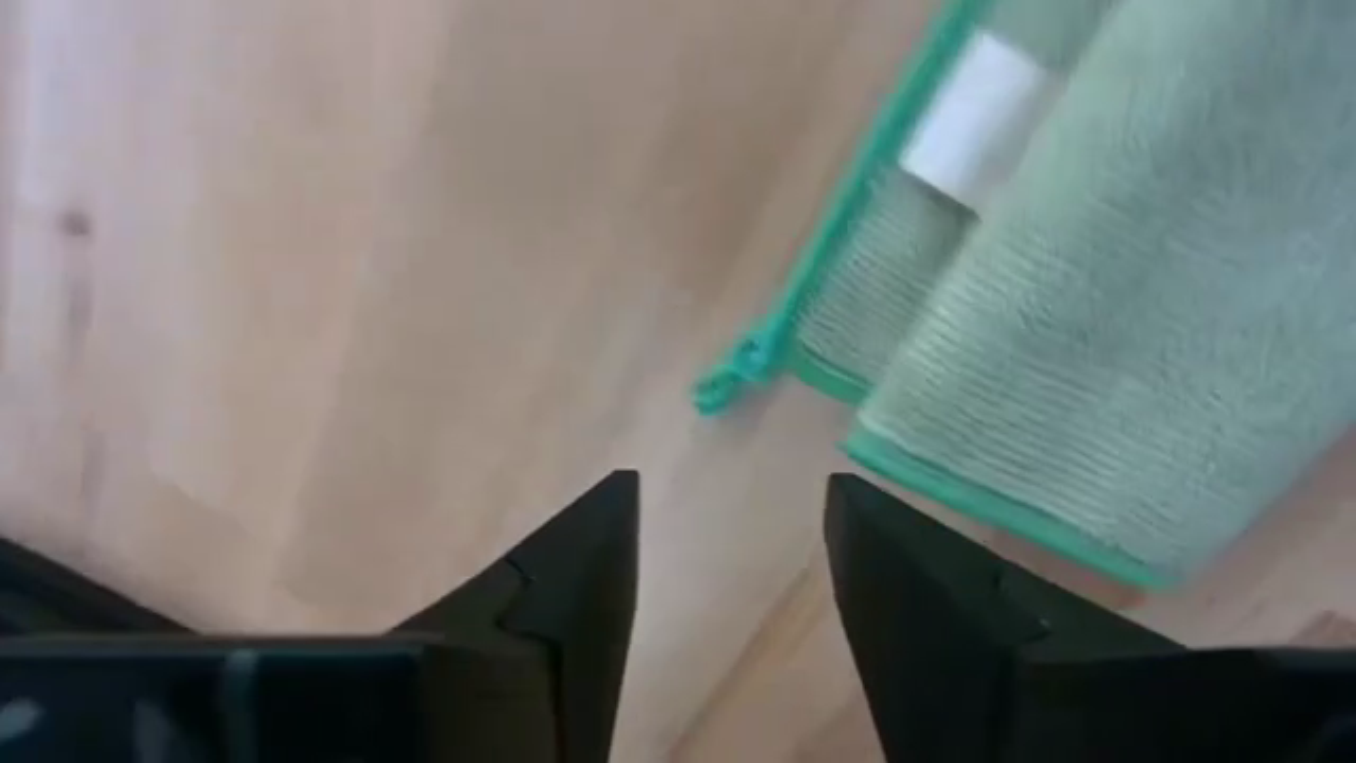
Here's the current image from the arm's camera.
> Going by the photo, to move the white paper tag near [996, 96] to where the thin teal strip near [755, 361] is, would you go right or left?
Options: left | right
left
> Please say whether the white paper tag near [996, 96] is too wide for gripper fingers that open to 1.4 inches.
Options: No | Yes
No
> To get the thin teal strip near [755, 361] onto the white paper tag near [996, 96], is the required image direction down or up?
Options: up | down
up
